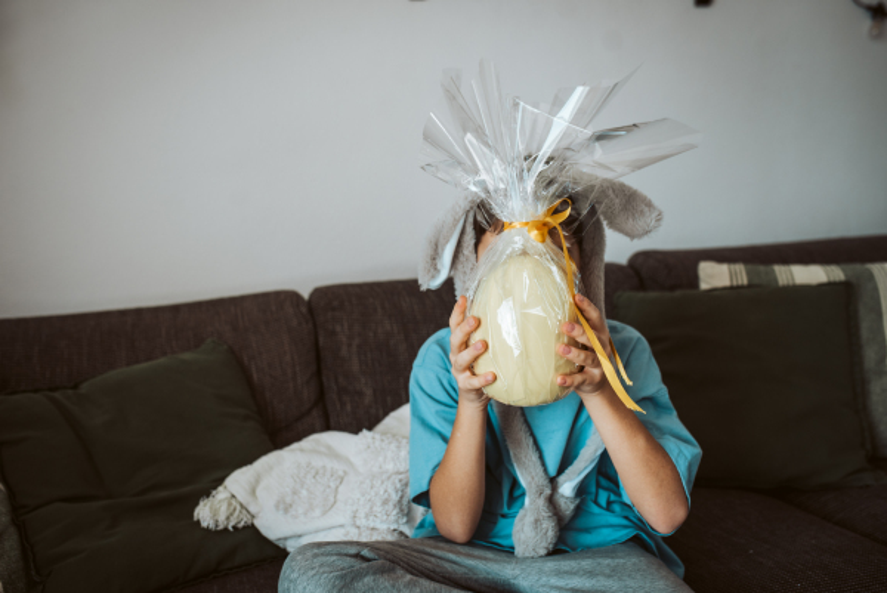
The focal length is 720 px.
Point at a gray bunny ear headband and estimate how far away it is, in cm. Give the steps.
Pixel: (596, 192)
Edge pixels: (422, 258), (661, 213)
Span in the image = √((661 - 422)² + (258 - 213)²) = 243 px
Real span ≈ 29.0 cm
Depth = focal length × real span / span in the image = 720 × 29.0 / 243 = 85.9 cm
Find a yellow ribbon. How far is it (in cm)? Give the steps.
Pixel: (602, 357)
Edge pixels: (541, 218), (642, 413)
Span in the image = √((642 - 541)² + (413 - 218)²) = 220 px
Real span ≈ 23.2 cm
Depth = focal length × real span / span in the image = 720 × 23.2 / 220 = 75.9 cm
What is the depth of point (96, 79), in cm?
129.2
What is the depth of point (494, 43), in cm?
151.0
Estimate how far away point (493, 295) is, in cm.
72.1
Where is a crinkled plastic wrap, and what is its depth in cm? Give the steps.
Pixel: (528, 192)
Edge pixels: (513, 402), (543, 104)
Span in the image = √((543 - 513)² + (402 - 104)²) = 300 px
Real span ≈ 31.9 cm
Depth = focal length × real span / span in the image = 720 × 31.9 / 300 = 76.6 cm
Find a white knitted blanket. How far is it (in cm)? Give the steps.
Pixel: (324, 488)
Edge pixels: (194, 515), (407, 473)
Span in the image = √((407 - 194)² + (515 - 473)²) = 217 px
Real span ≈ 30.9 cm
Depth = focal length × real span / span in the image = 720 × 30.9 / 217 = 102.5 cm
